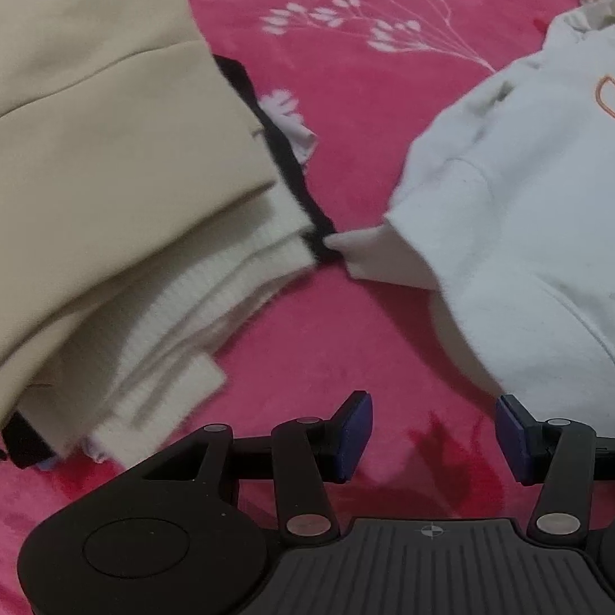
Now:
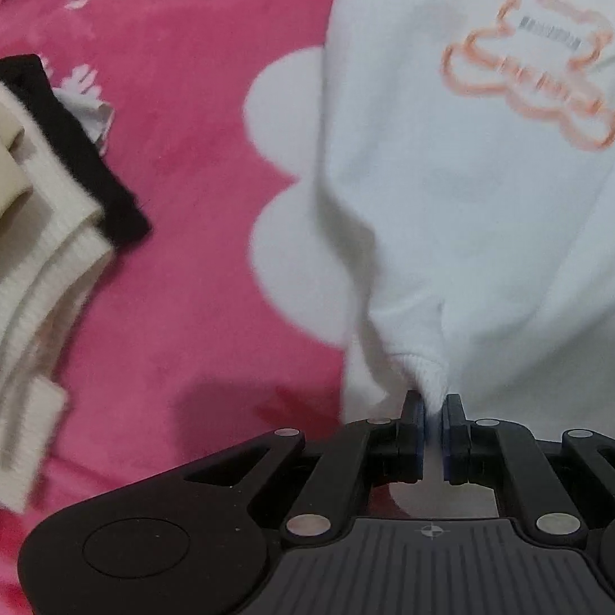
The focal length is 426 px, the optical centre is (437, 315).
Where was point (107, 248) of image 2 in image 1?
[311, 260]
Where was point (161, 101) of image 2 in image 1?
[360, 149]
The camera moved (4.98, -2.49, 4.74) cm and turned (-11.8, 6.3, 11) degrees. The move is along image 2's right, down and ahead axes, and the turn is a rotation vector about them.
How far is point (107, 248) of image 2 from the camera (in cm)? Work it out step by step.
Same point in image 1: (311, 260)
Lens distortion: too large to triangulate
Depth by eye: about 14.6 cm
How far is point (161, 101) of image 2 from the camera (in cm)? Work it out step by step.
Same point in image 1: (360, 149)
Lens distortion: too large to triangulate
Depth by eye: about 17.0 cm
